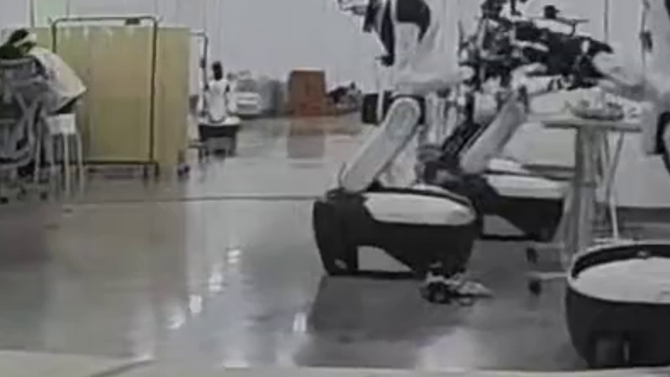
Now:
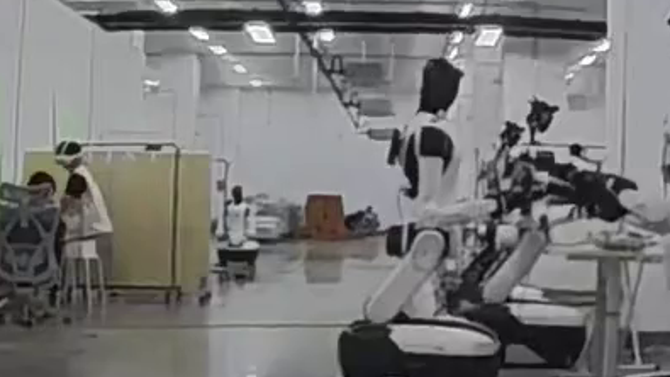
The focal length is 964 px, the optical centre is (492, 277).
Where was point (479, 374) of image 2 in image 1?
[453, 244]
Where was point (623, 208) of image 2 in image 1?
[599, 72]
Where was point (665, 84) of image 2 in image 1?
out of view
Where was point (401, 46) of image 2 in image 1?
out of view
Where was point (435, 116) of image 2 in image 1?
out of view
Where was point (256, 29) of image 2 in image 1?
out of view
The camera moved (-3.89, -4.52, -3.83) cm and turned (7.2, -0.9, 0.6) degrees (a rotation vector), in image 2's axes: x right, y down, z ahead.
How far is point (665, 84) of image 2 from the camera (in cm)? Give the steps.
Match in image 1: out of view, so can't triangulate
Depth by eye ≈ 658.0 cm
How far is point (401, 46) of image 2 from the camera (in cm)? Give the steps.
Match in image 1: out of view, so can't triangulate
Depth by eye ≈ 879.2 cm
